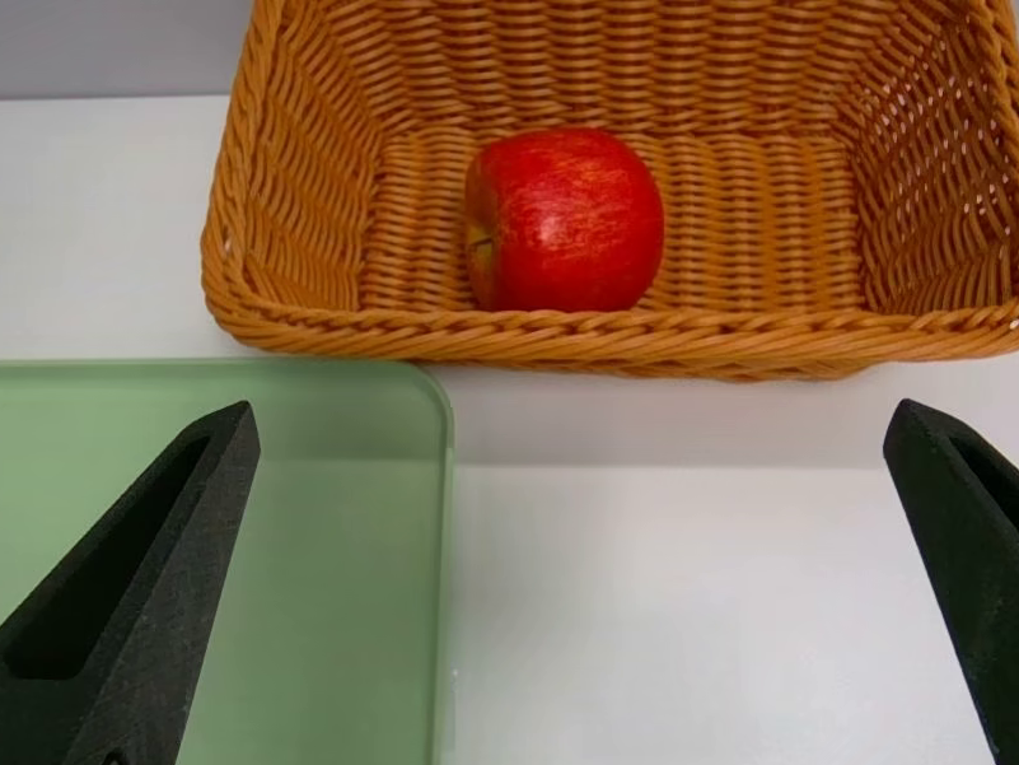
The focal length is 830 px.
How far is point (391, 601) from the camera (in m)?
0.33
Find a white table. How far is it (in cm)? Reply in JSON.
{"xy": [693, 663], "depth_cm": 31.8}
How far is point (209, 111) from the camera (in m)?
0.43
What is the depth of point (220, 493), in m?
0.10
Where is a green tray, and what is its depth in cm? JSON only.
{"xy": [59, 434], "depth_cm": 36.7}
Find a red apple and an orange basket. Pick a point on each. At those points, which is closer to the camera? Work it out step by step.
Red apple: pixel (565, 219), depth ≈ 29.1 cm
Orange basket: pixel (288, 215), depth ≈ 33.2 cm
Depths: 29.1 < 33.2
Answer: red apple
